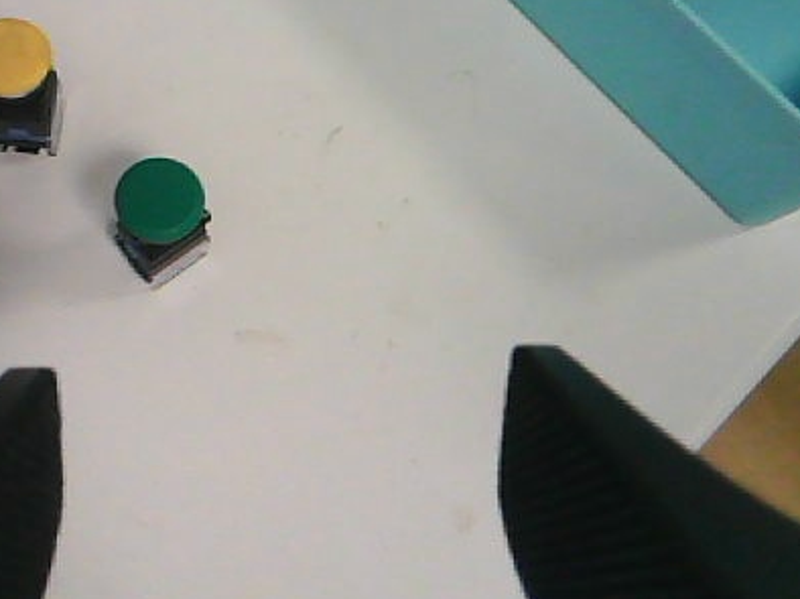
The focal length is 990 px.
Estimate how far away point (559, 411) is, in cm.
9.9
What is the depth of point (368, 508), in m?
0.47
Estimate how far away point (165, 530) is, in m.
0.46
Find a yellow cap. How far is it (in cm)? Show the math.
Position in the image: (7, 53)
Edge pixels: (8, 19), (8, 96)
Size in pixels = 96 - 19 = 77 px
Real size: about 3.6 cm
Distance = focal length * real size / size in pixels = 990 * 3.6 / 77 = 46.3 cm
